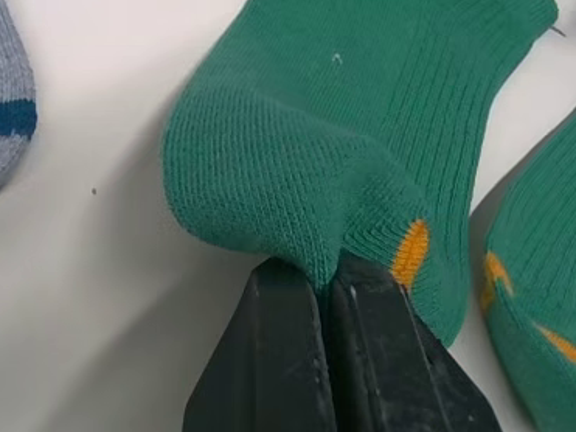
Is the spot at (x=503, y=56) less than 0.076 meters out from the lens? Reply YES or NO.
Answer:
NO
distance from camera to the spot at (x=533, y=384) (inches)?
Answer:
5.4
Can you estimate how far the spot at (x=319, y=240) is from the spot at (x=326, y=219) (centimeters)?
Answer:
0.4
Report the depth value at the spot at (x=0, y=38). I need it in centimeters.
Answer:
12.7
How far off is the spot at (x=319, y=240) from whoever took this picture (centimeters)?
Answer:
8.5
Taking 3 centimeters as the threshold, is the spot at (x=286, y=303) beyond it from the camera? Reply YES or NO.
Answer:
YES
